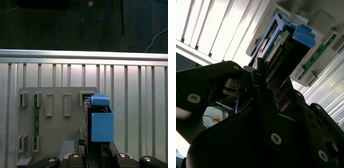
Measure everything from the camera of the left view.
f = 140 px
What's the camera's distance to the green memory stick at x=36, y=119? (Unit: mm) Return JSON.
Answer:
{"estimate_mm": 346}
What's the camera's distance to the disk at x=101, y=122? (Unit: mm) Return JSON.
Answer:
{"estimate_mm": 114}
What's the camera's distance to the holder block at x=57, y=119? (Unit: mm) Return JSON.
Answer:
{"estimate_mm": 362}
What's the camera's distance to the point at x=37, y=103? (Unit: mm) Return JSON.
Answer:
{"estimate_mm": 341}
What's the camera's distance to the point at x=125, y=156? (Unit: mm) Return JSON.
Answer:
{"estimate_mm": 107}
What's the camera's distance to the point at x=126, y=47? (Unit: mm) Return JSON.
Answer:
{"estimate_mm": 1235}
